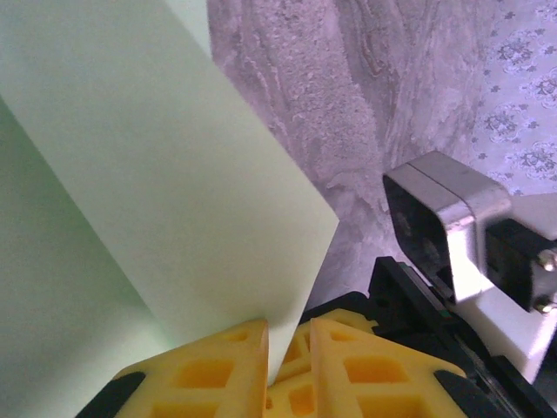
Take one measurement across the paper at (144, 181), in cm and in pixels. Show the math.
True span ≈ 4.8 cm
Edges: (90, 224), (244, 103)
Apparent span = √((244 − 90)² + (224 − 103)²) = 196 px
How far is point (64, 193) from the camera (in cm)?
7.6
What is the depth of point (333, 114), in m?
0.167
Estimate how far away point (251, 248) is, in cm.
10.3
